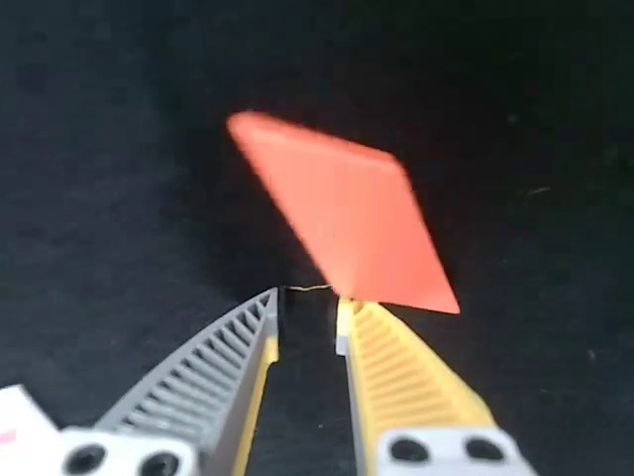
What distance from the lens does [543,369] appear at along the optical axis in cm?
14.7

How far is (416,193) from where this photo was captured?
4.17 inches

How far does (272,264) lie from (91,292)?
4.5cm

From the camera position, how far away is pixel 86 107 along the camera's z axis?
8.8 cm

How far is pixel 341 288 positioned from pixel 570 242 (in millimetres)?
61

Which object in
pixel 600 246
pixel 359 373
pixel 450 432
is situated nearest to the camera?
pixel 450 432

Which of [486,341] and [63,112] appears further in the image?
[486,341]

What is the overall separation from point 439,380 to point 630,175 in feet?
0.231

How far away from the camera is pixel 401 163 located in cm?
10.1

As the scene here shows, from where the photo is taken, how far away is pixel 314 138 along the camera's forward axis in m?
0.097

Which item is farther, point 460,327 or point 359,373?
point 460,327

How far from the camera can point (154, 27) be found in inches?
3.25

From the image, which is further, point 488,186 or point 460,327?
point 460,327

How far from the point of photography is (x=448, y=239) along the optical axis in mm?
114

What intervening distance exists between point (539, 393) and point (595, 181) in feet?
0.265

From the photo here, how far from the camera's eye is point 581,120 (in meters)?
0.101

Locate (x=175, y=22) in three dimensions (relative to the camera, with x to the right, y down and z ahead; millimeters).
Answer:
(-24, -38, 82)

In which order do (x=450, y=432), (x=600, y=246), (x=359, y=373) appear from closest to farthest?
(x=450, y=432), (x=359, y=373), (x=600, y=246)

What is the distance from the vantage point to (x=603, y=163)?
107 mm

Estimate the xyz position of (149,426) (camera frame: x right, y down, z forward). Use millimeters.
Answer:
(-28, 34, 80)

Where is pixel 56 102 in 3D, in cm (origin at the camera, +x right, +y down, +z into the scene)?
(-4.8, -2.5, 8.7)

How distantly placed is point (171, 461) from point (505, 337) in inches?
4.12

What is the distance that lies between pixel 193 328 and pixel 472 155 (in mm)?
83
